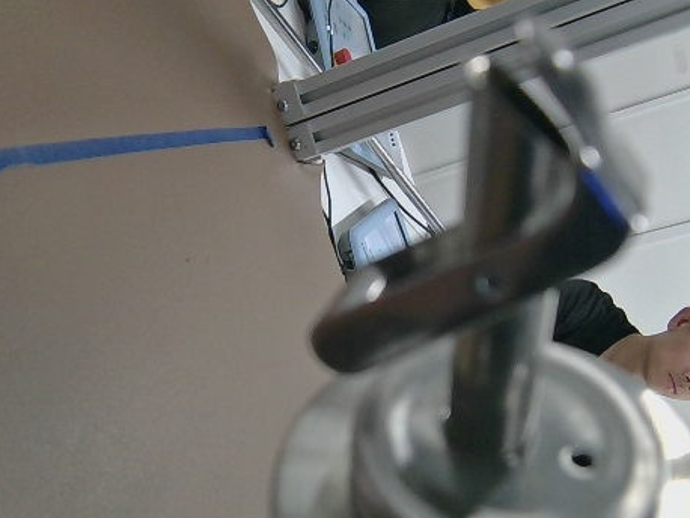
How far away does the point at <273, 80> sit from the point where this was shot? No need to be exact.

0.61 meters

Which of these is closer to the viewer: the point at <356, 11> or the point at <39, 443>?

The point at <39, 443>

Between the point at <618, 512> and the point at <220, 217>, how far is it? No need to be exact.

0.38 meters

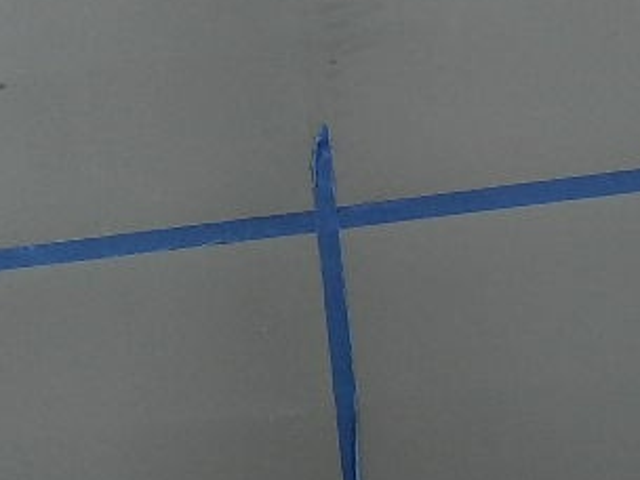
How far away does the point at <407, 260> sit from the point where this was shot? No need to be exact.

0.42 meters

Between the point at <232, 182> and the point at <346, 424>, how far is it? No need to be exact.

0.12 meters

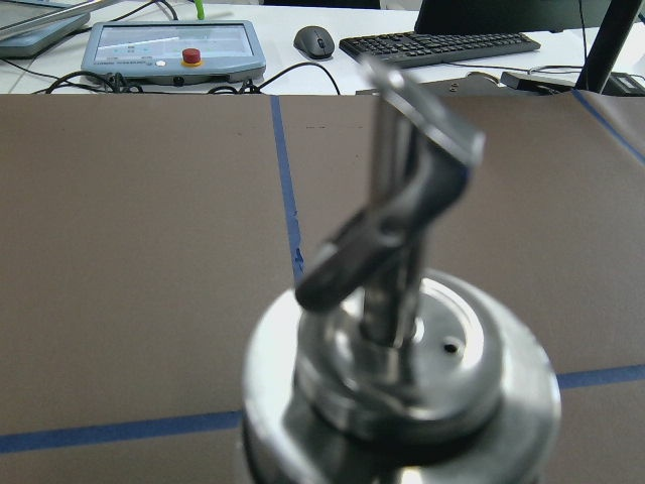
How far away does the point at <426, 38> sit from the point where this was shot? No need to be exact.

0.99 meters

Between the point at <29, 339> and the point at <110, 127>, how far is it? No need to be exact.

0.26 meters

